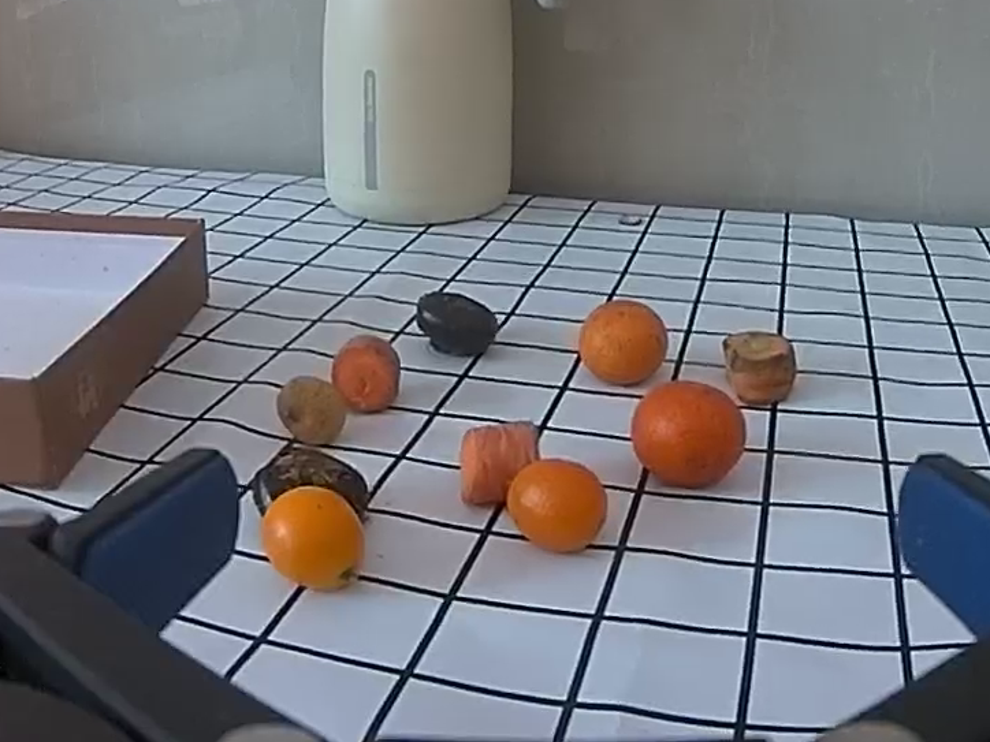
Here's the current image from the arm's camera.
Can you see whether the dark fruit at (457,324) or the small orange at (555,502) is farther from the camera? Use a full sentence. Ranking the dark fruit at (457,324) and the small orange at (555,502) by depth, the farther comes out as the dark fruit.
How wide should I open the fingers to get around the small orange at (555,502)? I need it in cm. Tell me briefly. In reality, the small orange at (555,502) is 3.3 cm wide.
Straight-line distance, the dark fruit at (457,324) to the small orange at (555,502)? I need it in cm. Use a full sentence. The distance separating the dark fruit at (457,324) and the small orange at (555,502) is roughly 16.7 cm.
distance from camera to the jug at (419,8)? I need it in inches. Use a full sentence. In camera coordinates, the jug at (419,8) has a depth of 25.4 in.
